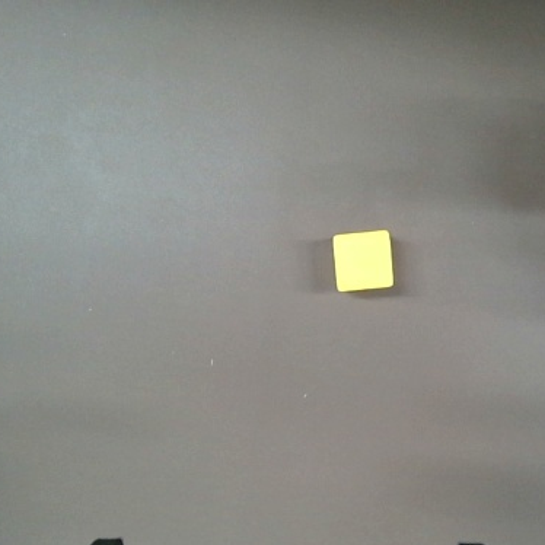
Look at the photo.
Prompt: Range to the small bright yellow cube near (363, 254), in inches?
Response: 19.3 in.

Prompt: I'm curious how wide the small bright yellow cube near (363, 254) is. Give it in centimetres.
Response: 4.8 cm.

